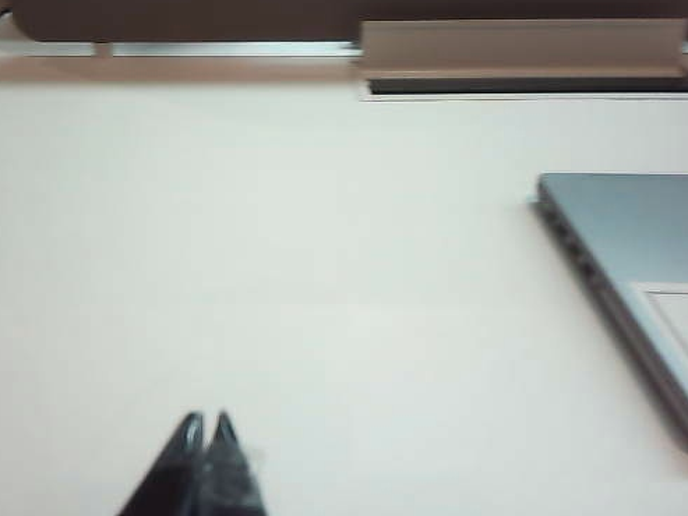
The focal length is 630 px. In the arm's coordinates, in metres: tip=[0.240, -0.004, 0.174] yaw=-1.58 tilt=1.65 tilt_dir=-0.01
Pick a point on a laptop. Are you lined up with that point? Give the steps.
Laptop: at (628, 229)
Spot straight below the gripper: below the picture
Offset right in the picture: about 0.226 m
Offset up in the picture: about 0.280 m
Picture right, in the arm's axes = (cos(yaw), sin(yaw)) = (cos(-1.58), sin(-1.58)) = (-0.009, -1.000)
Picture up, in the arm's axes = (-sin(yaw), cos(yaw)) = (1.000, -0.009)
Move = offset right * picture right + offset up * picture up = 0.226 * (-0.009, -1.000) + 0.280 * (1.000, -0.009) = (0.278, -0.229) m
Target = tip + move = (0.240, -0.004) + (0.278, -0.229) = (0.518, -0.233) m
Length of the move = sqrt(0.278^2 + (-0.229)^2) = 0.360 m
Lined up (within 0.02 m)? 0.360 >= 0.02, so no
